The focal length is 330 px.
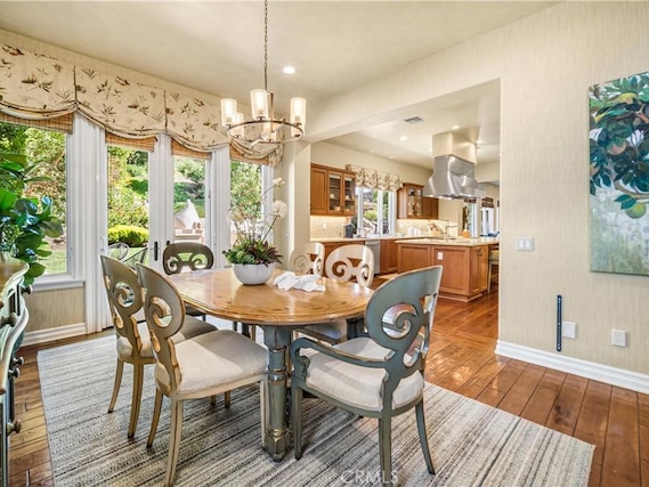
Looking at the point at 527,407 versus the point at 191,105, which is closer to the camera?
the point at 527,407

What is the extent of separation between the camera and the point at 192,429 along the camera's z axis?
184 centimetres

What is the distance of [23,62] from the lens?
9.33 ft

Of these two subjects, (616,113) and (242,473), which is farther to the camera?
(616,113)

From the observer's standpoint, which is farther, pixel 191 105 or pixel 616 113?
pixel 191 105

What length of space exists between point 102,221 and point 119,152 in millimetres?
805

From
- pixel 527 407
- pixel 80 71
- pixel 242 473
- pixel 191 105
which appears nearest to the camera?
pixel 242 473

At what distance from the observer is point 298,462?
1592 mm

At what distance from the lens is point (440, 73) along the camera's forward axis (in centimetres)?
328

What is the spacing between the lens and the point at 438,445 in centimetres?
176

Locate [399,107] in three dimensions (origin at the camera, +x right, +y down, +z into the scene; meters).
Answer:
(0.80, -1.46, 3.61)

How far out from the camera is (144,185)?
3.78 metres

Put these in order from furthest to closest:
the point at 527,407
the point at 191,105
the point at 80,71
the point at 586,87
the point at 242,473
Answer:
1. the point at 191,105
2. the point at 80,71
3. the point at 586,87
4. the point at 527,407
5. the point at 242,473

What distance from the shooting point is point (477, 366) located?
279 cm

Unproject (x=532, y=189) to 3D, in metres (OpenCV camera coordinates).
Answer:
(1.72, -0.45, 2.86)

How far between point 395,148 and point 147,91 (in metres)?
4.93

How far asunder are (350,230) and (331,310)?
5.56 m

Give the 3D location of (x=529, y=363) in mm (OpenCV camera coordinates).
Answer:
(1713, 1003, 2872)

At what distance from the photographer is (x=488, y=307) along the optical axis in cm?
478

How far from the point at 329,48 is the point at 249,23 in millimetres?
797

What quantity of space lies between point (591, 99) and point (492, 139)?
4.08 meters

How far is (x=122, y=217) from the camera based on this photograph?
366 cm

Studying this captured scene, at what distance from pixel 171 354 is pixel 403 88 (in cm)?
339
